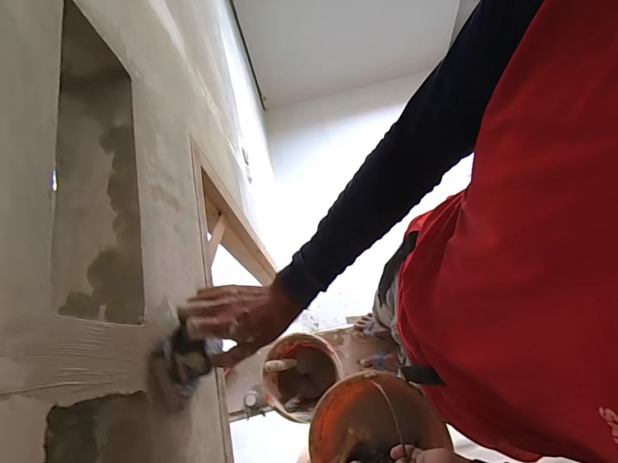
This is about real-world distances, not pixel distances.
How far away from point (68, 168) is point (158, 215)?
0.125 meters

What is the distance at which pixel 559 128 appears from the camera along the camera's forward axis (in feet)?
0.707

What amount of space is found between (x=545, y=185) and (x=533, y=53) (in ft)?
0.273

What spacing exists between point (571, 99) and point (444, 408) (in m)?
0.424

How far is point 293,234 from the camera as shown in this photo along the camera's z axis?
2.995 metres

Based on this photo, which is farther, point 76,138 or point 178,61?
point 178,61

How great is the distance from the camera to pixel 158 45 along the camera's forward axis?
27.85 inches

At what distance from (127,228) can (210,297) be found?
0.131 meters

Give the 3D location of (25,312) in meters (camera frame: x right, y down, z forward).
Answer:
(-0.197, 0.057, 0.264)

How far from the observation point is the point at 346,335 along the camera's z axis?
1.408 metres

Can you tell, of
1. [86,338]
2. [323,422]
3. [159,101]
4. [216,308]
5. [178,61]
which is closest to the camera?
[86,338]

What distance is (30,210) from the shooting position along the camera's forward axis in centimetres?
29.3

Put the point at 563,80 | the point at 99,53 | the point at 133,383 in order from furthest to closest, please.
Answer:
the point at 99,53 → the point at 133,383 → the point at 563,80

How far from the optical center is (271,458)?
7.331 feet

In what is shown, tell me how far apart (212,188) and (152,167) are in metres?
0.337

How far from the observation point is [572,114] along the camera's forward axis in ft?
0.672

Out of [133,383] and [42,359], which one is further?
[133,383]

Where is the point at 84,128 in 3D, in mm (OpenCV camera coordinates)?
(-304, -139, 509)

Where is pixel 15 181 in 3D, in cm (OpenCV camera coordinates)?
(-22.3, -3.8, 28.9)

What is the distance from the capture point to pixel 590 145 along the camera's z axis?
0.651 ft

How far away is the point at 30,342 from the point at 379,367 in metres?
1.224

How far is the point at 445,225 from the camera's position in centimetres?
44.2
